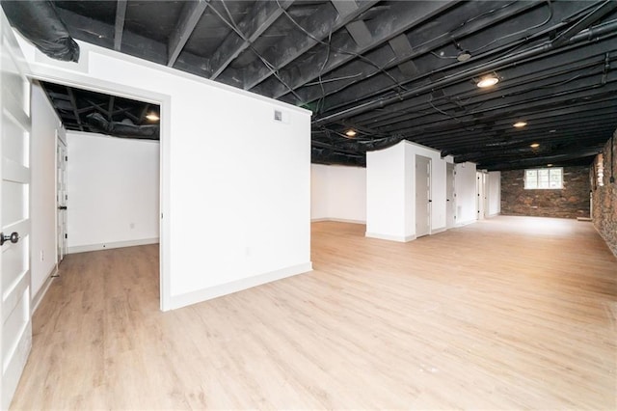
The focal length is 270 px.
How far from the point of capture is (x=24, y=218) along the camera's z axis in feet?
5.96

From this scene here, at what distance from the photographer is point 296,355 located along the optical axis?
190 centimetres

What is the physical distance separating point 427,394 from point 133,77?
3339mm

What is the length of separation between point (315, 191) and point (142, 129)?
644cm

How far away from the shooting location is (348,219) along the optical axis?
10.3 m

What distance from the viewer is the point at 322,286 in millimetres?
3340

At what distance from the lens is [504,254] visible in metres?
5.01

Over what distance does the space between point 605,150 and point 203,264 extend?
371 inches

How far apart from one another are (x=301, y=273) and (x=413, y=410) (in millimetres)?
2501

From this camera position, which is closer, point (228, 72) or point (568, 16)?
point (568, 16)

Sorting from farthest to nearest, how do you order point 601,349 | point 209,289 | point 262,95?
point 262,95 → point 209,289 → point 601,349

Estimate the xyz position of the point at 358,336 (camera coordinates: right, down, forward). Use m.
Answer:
(0.40, 1.06, 2.15)

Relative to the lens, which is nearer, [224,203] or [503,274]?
[224,203]

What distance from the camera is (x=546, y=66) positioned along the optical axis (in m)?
2.74

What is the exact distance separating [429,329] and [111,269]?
4373 millimetres

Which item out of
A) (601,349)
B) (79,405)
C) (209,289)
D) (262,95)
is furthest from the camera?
(262,95)

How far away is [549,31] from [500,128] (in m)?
3.85

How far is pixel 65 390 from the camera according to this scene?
1562 mm

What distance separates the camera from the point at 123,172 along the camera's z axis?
18.5ft

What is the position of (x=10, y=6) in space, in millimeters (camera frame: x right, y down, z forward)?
(-1538, -1026, 1371)

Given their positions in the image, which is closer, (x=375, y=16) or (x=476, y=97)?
(x=375, y=16)

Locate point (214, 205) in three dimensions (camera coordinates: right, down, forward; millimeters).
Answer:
(-1051, -5, 2975)

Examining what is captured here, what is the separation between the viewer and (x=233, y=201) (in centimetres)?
313
